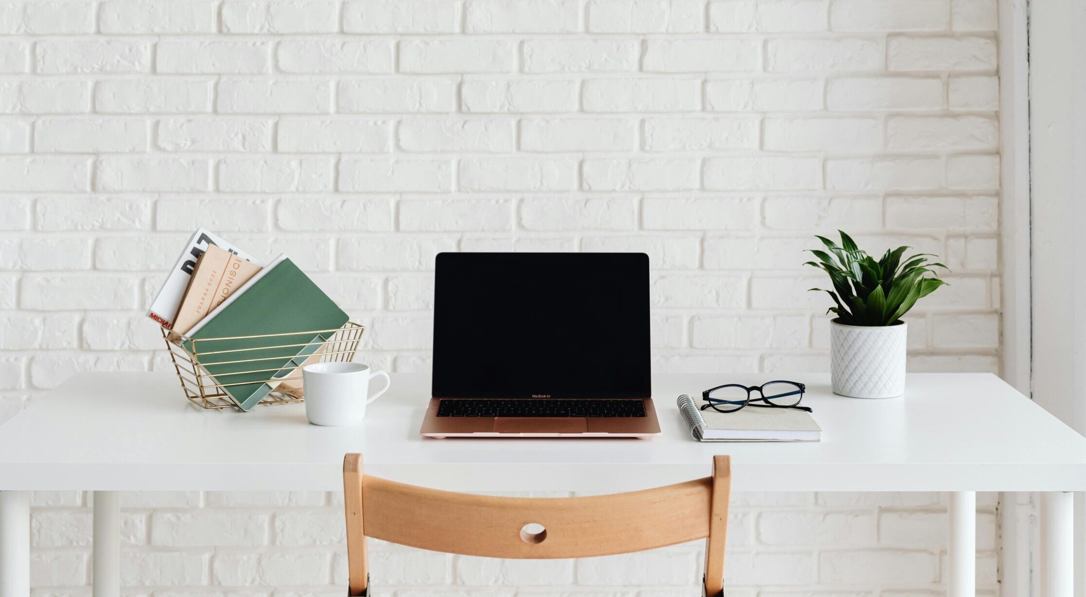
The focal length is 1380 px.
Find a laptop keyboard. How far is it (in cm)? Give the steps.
Location: (540, 407)
Opposite edges: (438, 407), (644, 409)
Size in the image = √((644 - 438)² + (409 - 407)²) = 206 px
Real size ≈ 28.7 cm
Depth = focal length × real size / size in the image = 1380 × 28.7 / 206 = 192.3 cm
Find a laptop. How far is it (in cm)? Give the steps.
Location: (541, 346)
Opposite edges: (434, 349), (647, 344)
Size in the image = √((647 - 434)² + (349 - 344)²) = 213 px
Real size ≈ 30.6 cm
Depth = focal length × real size / size in the image = 1380 × 30.6 / 213 = 198.3 cm
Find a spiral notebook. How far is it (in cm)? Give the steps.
Location: (749, 423)
Opposite edges: (683, 417), (821, 429)
Size in the image = √((821 - 683)² + (429 - 417)²) = 139 px
Real size ≈ 18.3 cm
Depth = focal length × real size / size in the image = 1380 × 18.3 / 139 = 181.7 cm
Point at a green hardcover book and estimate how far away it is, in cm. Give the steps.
Location: (265, 316)
Opposite edges: (211, 375), (315, 285)
Size in the image = √((315 - 211)² + (375 - 285)²) = 138 px
Real size ≈ 19.4 cm
Depth = focal length × real size / size in the image = 1380 × 19.4 / 138 = 194.0 cm
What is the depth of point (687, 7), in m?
2.377
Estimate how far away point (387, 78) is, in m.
2.388
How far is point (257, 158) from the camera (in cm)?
240.3
